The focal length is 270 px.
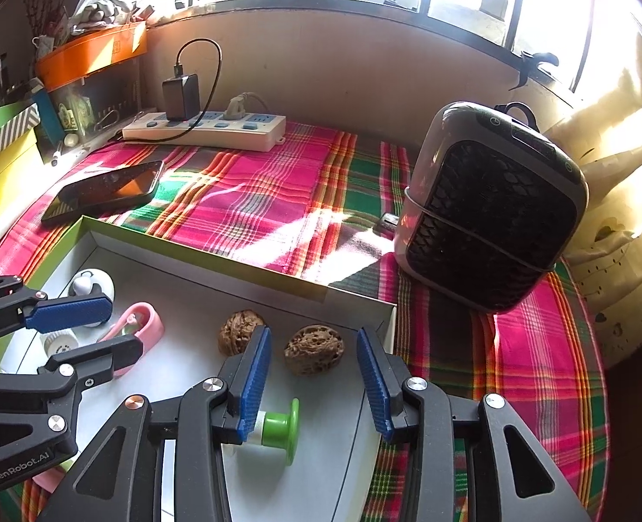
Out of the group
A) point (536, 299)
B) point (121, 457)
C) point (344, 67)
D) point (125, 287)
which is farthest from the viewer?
point (344, 67)

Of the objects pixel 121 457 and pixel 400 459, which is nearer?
pixel 121 457

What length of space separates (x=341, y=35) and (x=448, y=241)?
35.9 centimetres

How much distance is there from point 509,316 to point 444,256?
3.98 inches

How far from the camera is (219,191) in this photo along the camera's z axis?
23.9 cm

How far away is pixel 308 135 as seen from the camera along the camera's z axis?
353 mm

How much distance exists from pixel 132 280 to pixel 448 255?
219mm

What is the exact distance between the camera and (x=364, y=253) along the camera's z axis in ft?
0.686

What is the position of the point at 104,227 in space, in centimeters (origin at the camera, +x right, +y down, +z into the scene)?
(-16.1, -2.6, 15.2)

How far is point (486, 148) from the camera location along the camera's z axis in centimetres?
11.3

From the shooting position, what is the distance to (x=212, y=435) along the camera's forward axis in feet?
0.198

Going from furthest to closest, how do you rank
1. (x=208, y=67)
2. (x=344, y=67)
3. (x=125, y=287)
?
(x=208, y=67) > (x=344, y=67) > (x=125, y=287)

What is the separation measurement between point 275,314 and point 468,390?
0.450 feet

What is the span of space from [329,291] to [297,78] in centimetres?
38.7

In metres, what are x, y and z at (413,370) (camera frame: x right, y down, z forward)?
(0.058, 0.067, 0.150)

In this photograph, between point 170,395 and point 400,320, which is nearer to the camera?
point 170,395

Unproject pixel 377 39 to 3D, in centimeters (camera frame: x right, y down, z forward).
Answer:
(8.7, -32.4, 28.9)

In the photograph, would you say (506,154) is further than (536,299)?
No

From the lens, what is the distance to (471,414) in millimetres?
66

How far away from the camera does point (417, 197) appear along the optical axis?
15.6cm

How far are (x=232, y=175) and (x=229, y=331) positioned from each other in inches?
7.46

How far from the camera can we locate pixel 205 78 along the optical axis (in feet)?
1.266

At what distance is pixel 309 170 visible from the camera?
28.6cm
